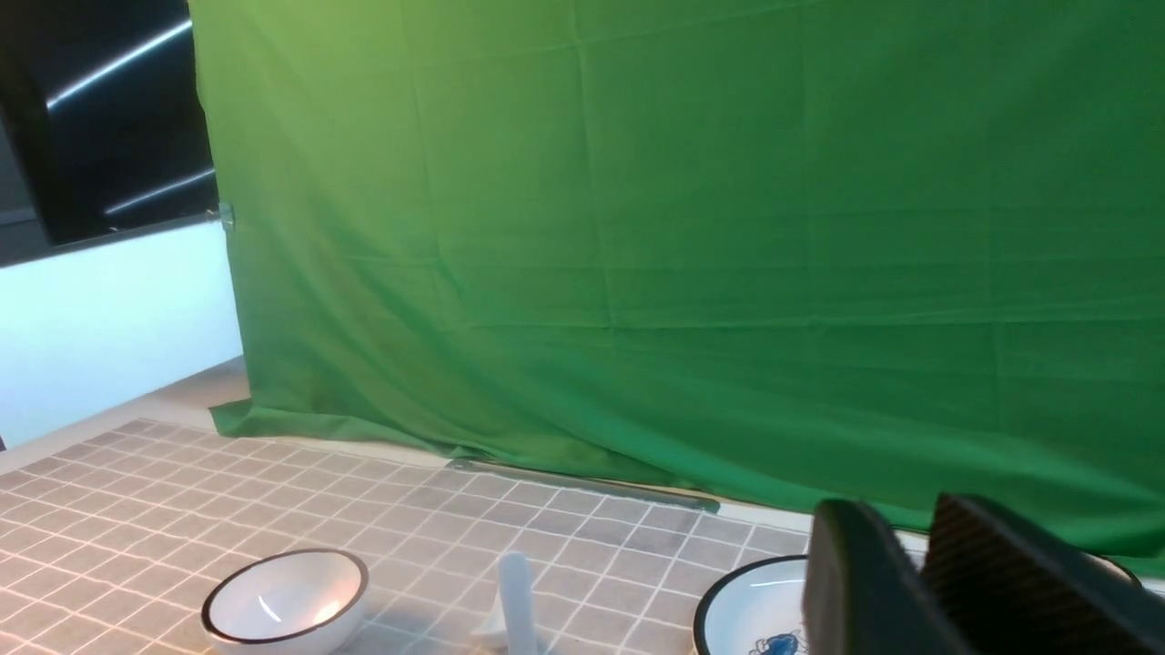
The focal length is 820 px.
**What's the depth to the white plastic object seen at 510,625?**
58.6 cm

